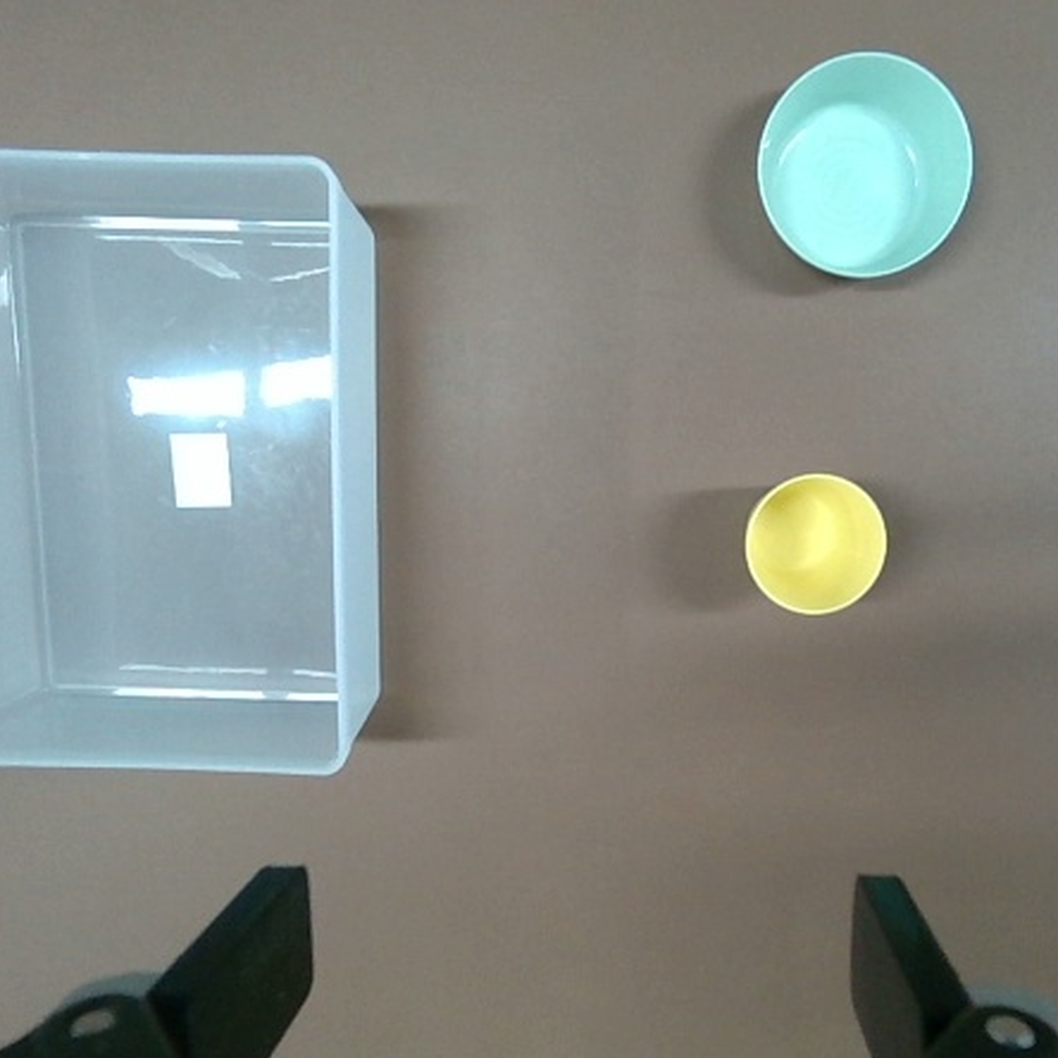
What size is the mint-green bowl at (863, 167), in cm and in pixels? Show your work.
True size ≈ 12.1 cm
Edges: (758, 165), (971, 165)
Size in the image = 971 - 758 = 213 px
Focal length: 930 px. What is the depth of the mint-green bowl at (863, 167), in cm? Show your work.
Distance from the camera = focal length × true size / size in the image = 930 × 12.1 / 213 = 52.8 cm
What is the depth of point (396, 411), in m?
0.572
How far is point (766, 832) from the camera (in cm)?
61.1
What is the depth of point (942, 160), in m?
0.539
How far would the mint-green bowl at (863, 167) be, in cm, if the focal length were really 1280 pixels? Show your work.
Distance from the camera = focal length × true size / size in the image = 1280 × 12.1 / 213 = 72.7 cm
